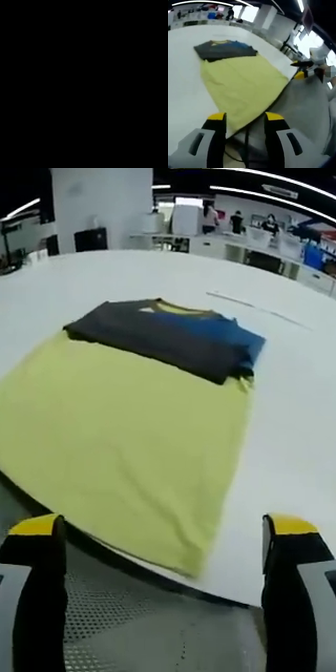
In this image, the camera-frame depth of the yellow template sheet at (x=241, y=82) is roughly 23.3 cm.
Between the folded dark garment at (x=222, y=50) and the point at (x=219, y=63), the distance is 10.6 cm.
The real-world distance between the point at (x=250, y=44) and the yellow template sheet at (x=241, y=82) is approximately 43.7 cm.
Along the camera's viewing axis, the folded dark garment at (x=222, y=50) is 30.4 cm out.
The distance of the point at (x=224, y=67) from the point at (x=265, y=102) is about 18.0 cm.
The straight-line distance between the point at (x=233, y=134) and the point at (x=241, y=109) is 6.7 cm.
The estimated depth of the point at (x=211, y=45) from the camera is 30.0 cm.
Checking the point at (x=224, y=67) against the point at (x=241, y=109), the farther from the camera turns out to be the point at (x=224, y=67).
